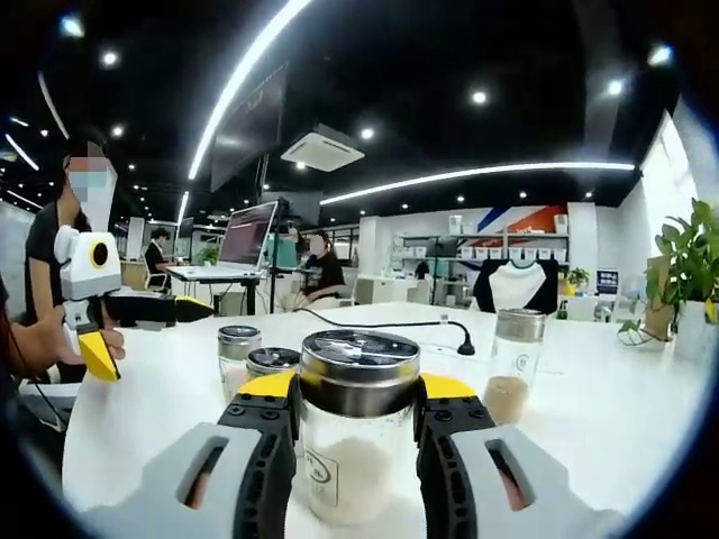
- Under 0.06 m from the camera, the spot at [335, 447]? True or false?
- false
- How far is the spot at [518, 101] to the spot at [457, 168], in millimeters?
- 2115 mm
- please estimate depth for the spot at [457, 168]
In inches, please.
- 153.2 in
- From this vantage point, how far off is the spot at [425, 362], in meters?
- 0.383 m
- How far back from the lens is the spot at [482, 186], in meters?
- 4.477 m
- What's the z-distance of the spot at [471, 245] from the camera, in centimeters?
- 482.1 cm
